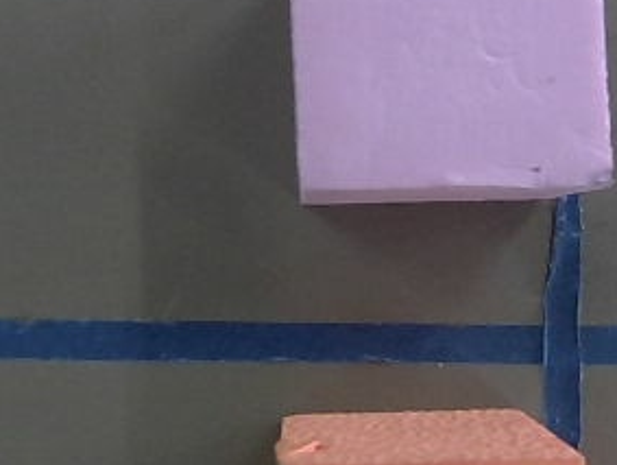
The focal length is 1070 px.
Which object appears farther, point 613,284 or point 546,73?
point 613,284

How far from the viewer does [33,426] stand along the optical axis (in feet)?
0.850

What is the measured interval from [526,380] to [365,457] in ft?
0.221

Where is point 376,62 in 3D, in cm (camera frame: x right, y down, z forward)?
(1.2, -3.1, 19.6)

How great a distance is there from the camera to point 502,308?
0.255m

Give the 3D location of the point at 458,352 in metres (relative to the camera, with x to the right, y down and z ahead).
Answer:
(0.036, 0.029, 0.255)

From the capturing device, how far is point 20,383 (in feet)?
0.851

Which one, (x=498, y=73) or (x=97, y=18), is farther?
(x=97, y=18)

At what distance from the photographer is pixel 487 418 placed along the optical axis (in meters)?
0.239

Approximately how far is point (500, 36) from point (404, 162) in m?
0.030

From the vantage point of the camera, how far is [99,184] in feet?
0.851

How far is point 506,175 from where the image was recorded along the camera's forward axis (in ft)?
0.641

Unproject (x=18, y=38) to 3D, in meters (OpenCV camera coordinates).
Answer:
(-0.068, -0.046, 0.261)

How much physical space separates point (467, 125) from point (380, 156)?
17 mm

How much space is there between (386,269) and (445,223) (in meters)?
0.018

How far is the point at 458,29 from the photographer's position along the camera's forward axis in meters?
0.195

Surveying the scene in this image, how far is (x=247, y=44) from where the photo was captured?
259 mm

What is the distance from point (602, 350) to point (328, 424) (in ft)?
0.227

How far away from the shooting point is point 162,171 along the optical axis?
259mm

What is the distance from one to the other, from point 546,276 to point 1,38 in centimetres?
14.1

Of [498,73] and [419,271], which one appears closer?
[498,73]
